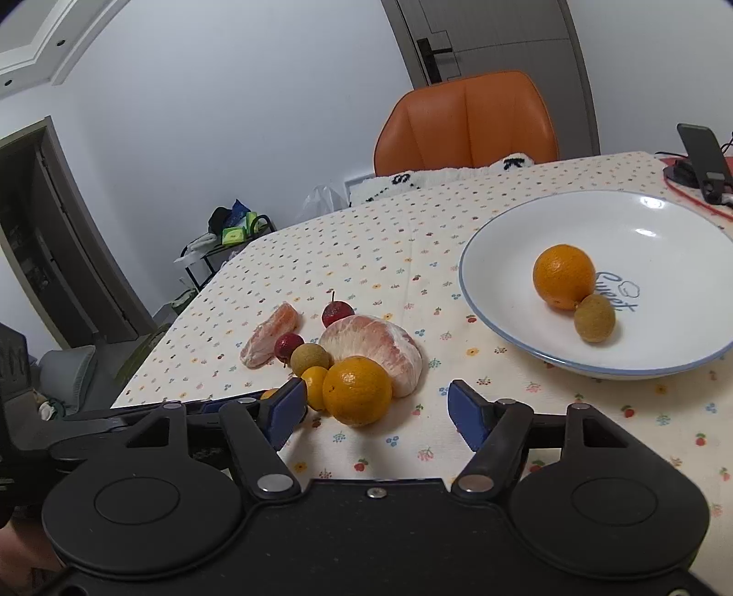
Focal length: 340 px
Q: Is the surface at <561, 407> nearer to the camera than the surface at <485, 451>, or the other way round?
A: the surface at <485, 451>
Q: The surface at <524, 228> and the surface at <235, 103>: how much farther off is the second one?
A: roughly 1276 mm
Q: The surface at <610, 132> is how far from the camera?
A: roughly 1176 mm
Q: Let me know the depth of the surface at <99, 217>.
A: roughly 1955 mm
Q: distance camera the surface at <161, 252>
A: roughly 2183 mm
